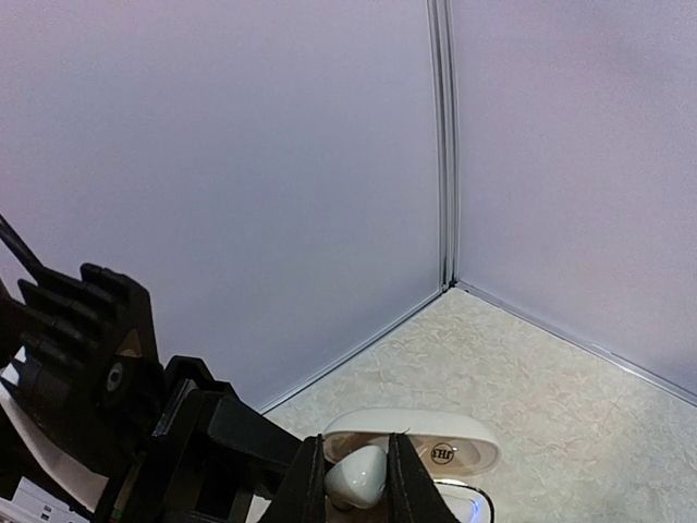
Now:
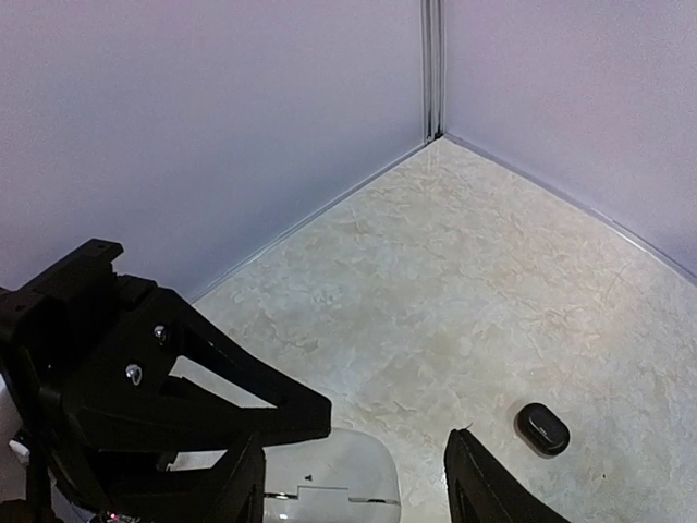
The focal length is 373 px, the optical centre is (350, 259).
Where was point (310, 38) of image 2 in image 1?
[344, 207]
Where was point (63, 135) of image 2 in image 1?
hidden
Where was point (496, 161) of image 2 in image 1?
[504, 308]
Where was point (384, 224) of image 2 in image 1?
[405, 374]
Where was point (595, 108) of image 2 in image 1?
[591, 257]
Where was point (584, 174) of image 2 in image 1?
[583, 315]
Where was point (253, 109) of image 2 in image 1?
[292, 271]
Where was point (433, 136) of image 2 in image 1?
[448, 284]
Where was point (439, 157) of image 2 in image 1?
[453, 307]
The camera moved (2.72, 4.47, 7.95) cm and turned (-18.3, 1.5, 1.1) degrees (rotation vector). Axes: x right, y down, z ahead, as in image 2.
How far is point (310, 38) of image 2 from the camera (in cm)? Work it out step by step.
In image 1: (344, 207)
Lens distortion: too large to triangulate
Depth by eye ≈ 46.0 cm
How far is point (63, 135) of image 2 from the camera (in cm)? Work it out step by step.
In image 1: hidden, so can't triangulate
Depth by eye ≈ 31.1 cm
